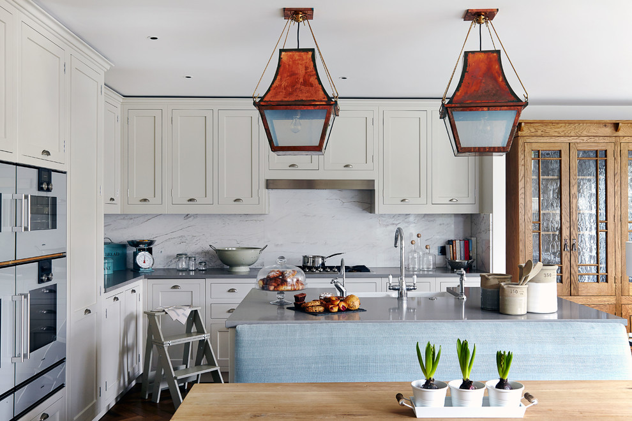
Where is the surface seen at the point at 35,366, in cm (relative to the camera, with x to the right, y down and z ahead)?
(-139, 77, 263)

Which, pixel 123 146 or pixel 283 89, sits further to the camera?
pixel 123 146

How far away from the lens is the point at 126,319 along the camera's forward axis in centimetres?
419

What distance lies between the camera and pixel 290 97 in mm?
2457

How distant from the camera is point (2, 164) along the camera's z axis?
2.36 meters

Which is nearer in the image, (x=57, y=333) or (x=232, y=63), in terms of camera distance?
(x=57, y=333)

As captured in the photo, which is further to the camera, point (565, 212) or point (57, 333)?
point (565, 212)

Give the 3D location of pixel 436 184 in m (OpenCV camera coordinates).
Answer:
(1.10, -0.24, 4.88)

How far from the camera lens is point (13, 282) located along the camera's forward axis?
2.41m

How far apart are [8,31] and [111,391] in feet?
8.51

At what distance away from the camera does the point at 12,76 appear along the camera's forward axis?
247cm

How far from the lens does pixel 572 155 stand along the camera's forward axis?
507 centimetres

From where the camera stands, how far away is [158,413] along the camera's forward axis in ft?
12.6

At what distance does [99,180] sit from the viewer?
3598 mm

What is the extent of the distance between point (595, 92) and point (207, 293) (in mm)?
3699

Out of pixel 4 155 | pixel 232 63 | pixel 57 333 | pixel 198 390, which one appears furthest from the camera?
pixel 232 63

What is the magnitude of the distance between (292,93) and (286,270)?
1019 millimetres

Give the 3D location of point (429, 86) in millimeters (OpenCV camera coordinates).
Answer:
(930, -1019, 4359)

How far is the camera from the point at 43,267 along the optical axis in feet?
8.91

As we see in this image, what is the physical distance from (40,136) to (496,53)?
233 centimetres

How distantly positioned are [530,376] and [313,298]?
130 cm

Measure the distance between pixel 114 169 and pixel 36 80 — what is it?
6.27ft

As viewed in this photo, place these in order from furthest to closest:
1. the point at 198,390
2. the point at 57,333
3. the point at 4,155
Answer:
the point at 57,333 → the point at 4,155 → the point at 198,390
